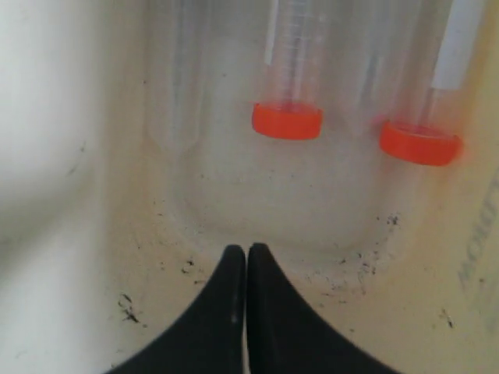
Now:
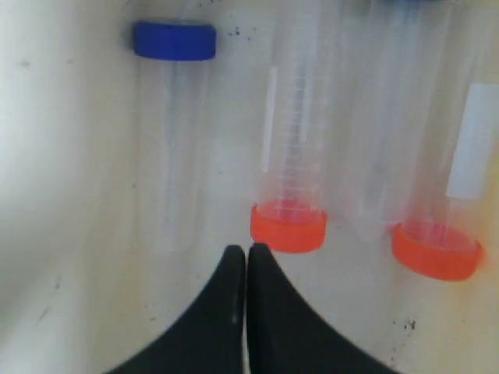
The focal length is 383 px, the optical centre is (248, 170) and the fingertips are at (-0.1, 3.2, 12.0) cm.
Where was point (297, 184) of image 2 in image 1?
[298, 74]
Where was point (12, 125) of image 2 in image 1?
out of view
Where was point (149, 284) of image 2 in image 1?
[157, 181]
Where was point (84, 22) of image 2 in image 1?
out of view
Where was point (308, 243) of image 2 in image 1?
[306, 131]
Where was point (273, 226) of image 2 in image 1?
[275, 115]
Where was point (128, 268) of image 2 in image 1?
[138, 162]
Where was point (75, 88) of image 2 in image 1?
out of view
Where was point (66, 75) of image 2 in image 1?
out of view
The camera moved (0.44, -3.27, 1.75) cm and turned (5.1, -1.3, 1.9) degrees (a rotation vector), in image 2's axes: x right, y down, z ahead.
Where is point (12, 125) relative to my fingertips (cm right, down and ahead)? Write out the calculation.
In image 1: out of view, so can't triangulate
Depth by eye: about 11.6 cm
Right of the camera: about -7.0 cm
Down from the camera: about -1.4 cm
From the fingertips = (right, down, depth) - fingertips = (-7.0, -1.4, 11.6) - (-0.1, 3.2, 12.0) = (-6.9, -4.6, -0.4) cm
Would closing now pinch that exact spot? no
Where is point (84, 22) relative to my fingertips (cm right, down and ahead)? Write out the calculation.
In image 1: out of view, so can't triangulate
Depth by eye: about 13.6 cm
Right of the camera = (x - centre x) * depth / focal length = (84 - 248) * 13.6 / 383 = -5.8 cm
Down from the camera = (y - centre y) * depth / focal length = (22 - 170) * 13.6 / 383 = -5.3 cm
From the fingertips = (right, down, depth) - fingertips = (-5.8, -5.3, 13.6) - (-0.1, 3.2, 12.0) = (-5.7, -8.5, 1.6) cm
Would closing now pinch that exact spot? no
